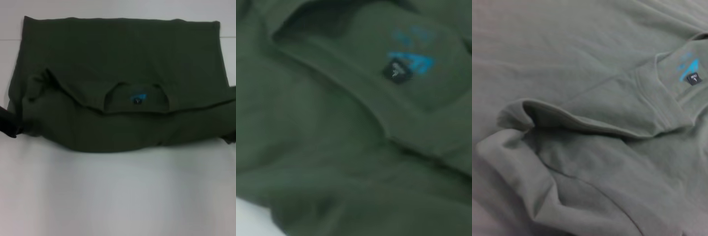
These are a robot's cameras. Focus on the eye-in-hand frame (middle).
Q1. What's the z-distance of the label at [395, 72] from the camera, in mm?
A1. 340 mm

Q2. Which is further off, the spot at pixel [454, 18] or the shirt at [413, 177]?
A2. the spot at pixel [454, 18]

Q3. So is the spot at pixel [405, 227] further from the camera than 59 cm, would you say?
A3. no

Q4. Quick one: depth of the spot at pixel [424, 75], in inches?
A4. 13.2 in

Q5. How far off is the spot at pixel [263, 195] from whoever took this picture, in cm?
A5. 29.5 cm

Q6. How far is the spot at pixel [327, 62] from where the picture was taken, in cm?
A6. 35.7 cm

